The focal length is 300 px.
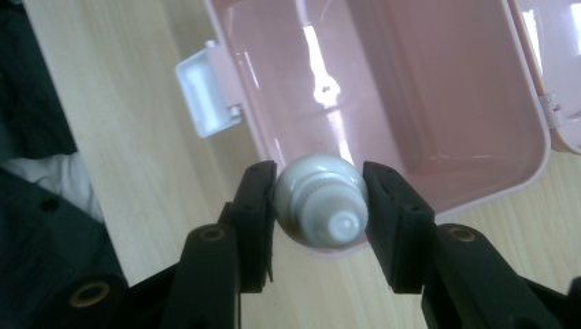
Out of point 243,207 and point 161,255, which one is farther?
point 161,255

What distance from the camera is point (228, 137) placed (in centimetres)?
27.9

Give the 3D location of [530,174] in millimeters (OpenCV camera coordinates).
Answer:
(135, 6, 166)

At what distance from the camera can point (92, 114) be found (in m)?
0.269

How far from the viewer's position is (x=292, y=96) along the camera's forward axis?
0.925ft

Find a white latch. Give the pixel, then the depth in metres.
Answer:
[202,88], 0.175 metres

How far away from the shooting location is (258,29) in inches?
10.91

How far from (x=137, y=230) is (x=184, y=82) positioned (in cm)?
16.8

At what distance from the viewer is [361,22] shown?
0.932ft

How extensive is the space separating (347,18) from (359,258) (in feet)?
0.763

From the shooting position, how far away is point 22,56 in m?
0.337

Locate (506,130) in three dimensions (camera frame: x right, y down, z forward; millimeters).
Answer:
(140, -22, 191)

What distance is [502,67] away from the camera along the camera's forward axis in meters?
0.180

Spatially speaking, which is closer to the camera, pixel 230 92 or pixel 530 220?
pixel 230 92

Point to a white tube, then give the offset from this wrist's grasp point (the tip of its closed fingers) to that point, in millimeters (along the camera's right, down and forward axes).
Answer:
(319, 209), offset (-1, 5, -34)

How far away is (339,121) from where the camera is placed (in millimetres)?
286

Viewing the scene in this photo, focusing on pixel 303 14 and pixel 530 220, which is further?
pixel 530 220

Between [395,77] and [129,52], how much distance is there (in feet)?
0.821

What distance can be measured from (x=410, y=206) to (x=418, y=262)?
0.047 ft
